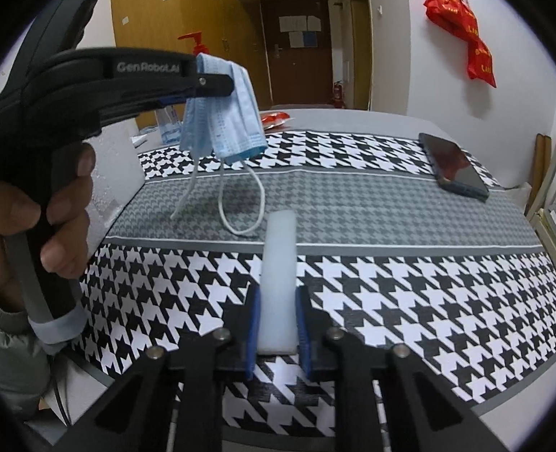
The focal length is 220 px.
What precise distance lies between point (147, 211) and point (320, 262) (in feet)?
0.63

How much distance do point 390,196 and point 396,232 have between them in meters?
0.05

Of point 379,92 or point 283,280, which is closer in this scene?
point 283,280

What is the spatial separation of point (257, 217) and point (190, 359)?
13.9cm

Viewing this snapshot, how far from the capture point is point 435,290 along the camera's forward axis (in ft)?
0.39

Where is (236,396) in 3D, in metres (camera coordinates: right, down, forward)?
(-0.021, 0.089, 0.088)

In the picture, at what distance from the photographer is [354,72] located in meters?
2.07

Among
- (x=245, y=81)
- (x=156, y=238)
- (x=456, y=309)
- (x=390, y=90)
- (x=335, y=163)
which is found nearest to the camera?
(x=456, y=309)

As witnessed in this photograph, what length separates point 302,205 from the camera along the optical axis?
19.4cm

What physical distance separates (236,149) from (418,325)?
172 millimetres

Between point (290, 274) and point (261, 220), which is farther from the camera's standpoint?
point (261, 220)

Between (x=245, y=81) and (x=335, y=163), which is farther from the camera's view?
(x=335, y=163)

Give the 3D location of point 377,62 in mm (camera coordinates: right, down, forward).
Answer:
(792, -1326, 1277)

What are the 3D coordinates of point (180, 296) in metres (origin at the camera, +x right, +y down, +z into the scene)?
(-0.068, 0.048, 0.137)

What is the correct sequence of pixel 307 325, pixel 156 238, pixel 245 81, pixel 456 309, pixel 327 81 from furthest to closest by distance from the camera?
pixel 327 81
pixel 156 238
pixel 245 81
pixel 456 309
pixel 307 325

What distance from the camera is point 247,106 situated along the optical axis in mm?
154

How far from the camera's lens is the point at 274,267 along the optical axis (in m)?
0.14

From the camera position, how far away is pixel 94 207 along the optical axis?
0.582ft

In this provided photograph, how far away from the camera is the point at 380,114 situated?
40.5 centimetres

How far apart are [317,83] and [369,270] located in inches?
150.58

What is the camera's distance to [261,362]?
10.3 cm

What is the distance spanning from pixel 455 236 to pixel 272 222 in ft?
0.54

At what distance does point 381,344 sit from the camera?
10.1cm
